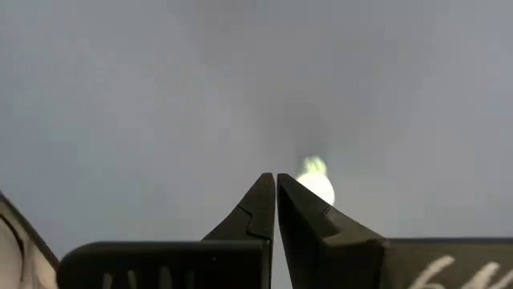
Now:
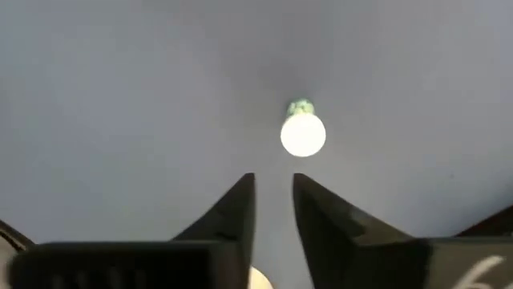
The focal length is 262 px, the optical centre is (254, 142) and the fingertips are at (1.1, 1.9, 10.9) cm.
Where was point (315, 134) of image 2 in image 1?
[325, 190]
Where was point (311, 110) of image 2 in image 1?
[323, 169]
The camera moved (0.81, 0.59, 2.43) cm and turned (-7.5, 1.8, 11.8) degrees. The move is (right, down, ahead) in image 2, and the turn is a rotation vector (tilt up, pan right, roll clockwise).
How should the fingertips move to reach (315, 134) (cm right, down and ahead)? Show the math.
In image 1: (325, 190)
Lens distortion: small
Corrected for the turn = (325, 190) rotated by (7.5, -1.8, -11.8) degrees = (320, 141)
Disparity in y = 141 - 134 = 7 px, too small to triangulate
Depth: about 15.4 cm
Right of the camera = (x - centre x) * depth / focal length = (315 - 254) * 15.4 / 262 = 3.6 cm
Down from the camera = (y - centre y) * depth / focal length = (134 - 142) * 15.4 / 262 = -0.5 cm
From the fingertips = (right, down, depth) - fingertips = (3.6, -0.5, 15.4) - (1.1, 1.9, 10.9) = (2.5, -2.4, 4.5) cm
Would closing now pinch that exact spot? no
